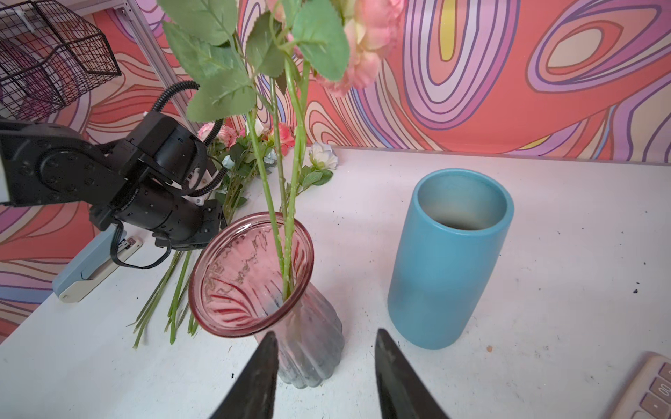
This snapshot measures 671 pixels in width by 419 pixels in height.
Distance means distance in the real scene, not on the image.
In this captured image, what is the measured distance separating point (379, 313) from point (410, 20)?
0.505 meters

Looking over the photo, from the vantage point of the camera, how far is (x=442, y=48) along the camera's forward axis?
46.7cm

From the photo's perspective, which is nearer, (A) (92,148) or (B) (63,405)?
(A) (92,148)

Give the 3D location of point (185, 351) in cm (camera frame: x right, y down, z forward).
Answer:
(-21.4, 20.6, 36.4)

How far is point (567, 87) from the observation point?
0.434m

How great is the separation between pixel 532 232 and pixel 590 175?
0.190 meters

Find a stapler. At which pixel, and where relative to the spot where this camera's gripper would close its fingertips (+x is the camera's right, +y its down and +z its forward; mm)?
(91,267), offset (-460, 58, 369)

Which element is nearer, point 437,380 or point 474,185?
point 474,185

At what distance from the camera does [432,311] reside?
240mm

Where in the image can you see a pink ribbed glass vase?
(254, 271)

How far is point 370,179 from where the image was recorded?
0.546m

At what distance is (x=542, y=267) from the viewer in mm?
351

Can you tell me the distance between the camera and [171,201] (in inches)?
12.24

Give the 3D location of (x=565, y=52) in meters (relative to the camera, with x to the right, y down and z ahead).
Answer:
(0.419, -0.253, 0.406)

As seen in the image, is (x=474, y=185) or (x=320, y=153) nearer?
(x=474, y=185)

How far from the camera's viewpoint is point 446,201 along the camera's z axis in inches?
8.94

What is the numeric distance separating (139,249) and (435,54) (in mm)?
743

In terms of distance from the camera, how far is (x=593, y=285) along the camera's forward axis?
1.062ft

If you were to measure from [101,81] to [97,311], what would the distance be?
456mm
